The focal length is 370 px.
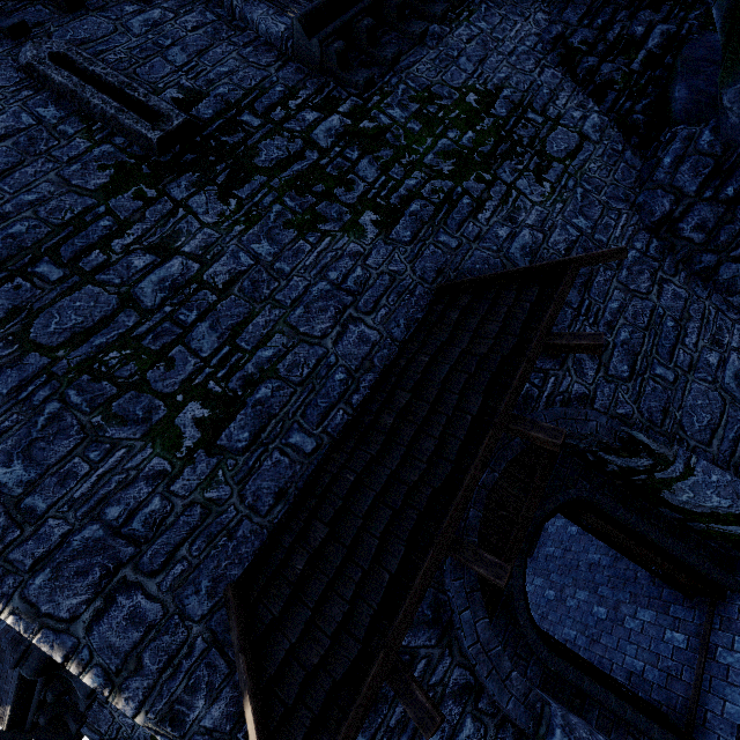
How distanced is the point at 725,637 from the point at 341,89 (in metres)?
9.67

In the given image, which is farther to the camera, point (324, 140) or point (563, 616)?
point (563, 616)

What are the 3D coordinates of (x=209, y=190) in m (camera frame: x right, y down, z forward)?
(-2.19, -2.46, 5.06)

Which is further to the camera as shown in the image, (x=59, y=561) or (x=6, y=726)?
(x=6, y=726)

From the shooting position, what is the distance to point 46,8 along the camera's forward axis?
19.0 ft

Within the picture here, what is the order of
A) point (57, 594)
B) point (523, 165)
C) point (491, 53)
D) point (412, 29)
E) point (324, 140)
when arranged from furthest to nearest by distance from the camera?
point (491, 53) → point (412, 29) → point (523, 165) → point (324, 140) → point (57, 594)

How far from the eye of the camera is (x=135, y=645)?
324 cm

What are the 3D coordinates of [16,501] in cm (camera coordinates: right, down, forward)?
(-332, 124, 348)

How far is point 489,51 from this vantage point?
283 inches

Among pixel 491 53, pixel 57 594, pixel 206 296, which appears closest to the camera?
pixel 57 594

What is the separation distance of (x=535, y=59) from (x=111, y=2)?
763cm

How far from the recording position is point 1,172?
4.67m

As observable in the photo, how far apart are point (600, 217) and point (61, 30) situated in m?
8.93

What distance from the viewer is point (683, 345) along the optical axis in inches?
211

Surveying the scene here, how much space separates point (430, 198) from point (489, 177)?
1.18 m

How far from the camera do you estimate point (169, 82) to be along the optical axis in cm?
564

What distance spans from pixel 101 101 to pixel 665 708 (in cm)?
1122

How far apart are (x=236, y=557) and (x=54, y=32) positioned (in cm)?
807

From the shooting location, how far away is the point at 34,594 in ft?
10.8

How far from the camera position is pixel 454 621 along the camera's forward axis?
11.9 feet

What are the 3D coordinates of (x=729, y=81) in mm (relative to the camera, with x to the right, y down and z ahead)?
(5113, -4109, 5270)

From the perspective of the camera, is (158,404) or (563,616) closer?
(158,404)

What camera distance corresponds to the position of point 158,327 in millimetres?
4273
